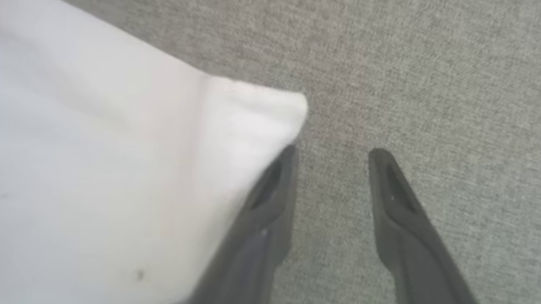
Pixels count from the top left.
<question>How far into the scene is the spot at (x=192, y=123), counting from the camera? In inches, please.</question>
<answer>4.0 inches from the camera.</answer>
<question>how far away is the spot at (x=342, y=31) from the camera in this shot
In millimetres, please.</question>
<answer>Depth: 103 millimetres.</answer>
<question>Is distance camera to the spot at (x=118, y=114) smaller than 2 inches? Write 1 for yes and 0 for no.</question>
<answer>0</answer>
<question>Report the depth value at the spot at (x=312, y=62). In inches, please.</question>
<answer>Its depth is about 4.1 inches.</answer>
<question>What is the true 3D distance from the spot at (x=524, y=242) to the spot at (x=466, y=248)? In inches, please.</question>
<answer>Looks like 0.7 inches.</answer>
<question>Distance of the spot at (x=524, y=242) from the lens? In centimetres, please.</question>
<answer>About 10.1 centimetres.</answer>
